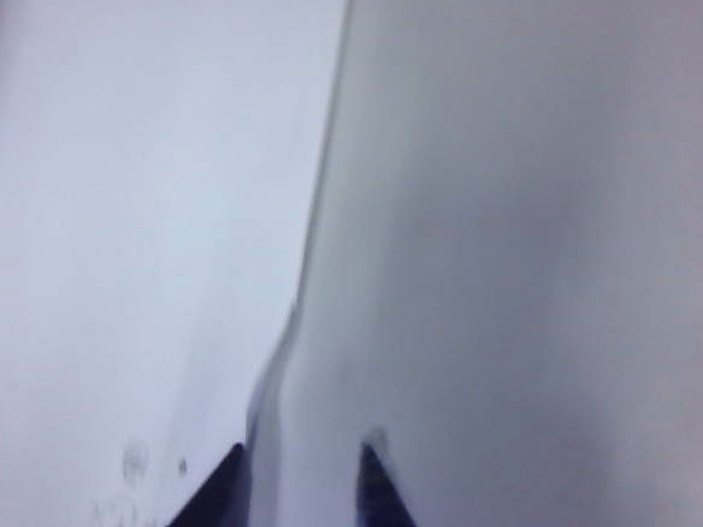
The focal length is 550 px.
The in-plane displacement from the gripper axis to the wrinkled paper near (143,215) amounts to 9cm left and 4cm down.
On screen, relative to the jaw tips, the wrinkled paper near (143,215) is higher.
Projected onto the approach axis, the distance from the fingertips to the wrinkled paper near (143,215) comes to 14cm.
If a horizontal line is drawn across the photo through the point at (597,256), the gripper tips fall below it.
